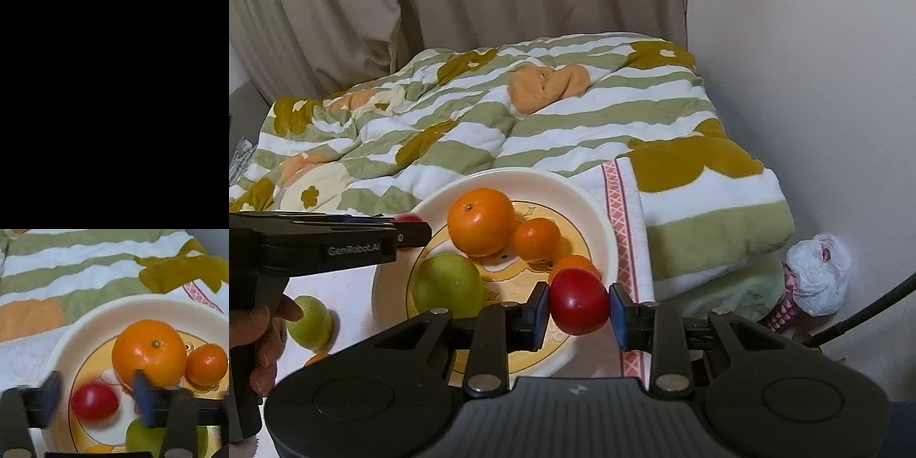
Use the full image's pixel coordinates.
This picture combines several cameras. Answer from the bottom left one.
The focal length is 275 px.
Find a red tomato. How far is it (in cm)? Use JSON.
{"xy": [95, 400], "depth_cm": 17.7}
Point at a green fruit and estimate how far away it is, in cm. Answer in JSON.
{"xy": [146, 437], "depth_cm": 14.9}
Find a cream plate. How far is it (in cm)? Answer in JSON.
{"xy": [171, 305], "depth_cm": 24.7}
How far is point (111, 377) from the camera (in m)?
0.220
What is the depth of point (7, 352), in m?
0.247
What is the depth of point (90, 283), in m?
0.499
